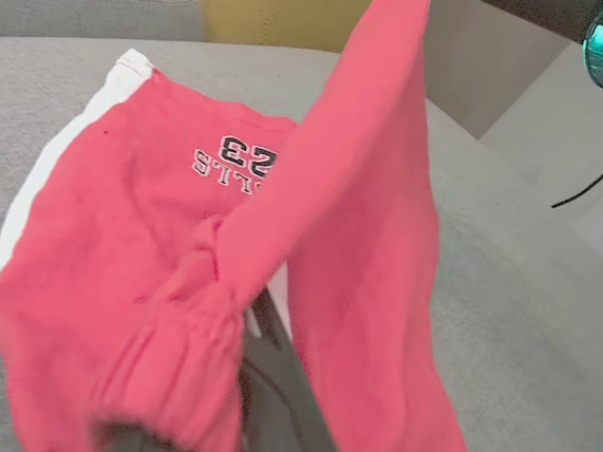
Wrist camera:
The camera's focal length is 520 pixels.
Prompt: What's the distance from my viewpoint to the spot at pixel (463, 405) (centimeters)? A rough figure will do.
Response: 28 centimeters

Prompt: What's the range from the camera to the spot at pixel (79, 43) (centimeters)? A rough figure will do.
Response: 33 centimeters

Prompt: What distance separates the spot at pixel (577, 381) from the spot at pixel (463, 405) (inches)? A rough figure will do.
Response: 5 inches

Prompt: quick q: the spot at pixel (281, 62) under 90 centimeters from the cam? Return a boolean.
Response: true

